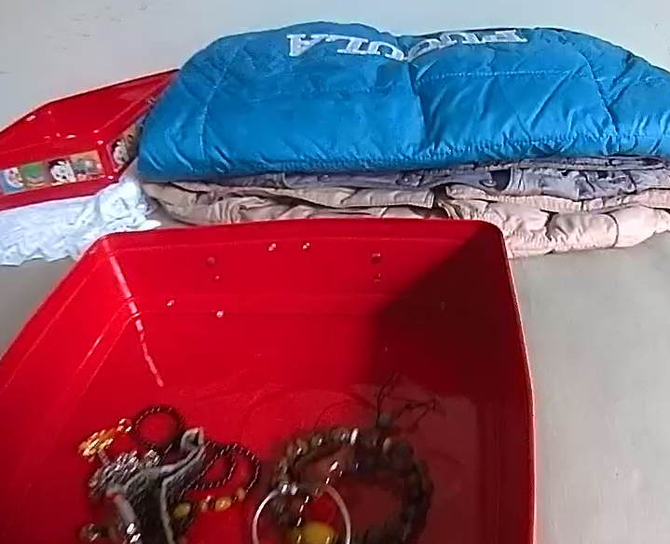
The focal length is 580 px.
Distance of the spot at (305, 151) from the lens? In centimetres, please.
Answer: 44.0 centimetres
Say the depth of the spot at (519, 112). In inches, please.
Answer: 15.7 inches
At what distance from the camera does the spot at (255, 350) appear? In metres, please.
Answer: 0.342 metres
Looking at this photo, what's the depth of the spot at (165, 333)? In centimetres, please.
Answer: 36.7 centimetres
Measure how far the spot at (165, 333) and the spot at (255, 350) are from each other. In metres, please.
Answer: 0.069 metres
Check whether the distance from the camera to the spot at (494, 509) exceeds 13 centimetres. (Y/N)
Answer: Y
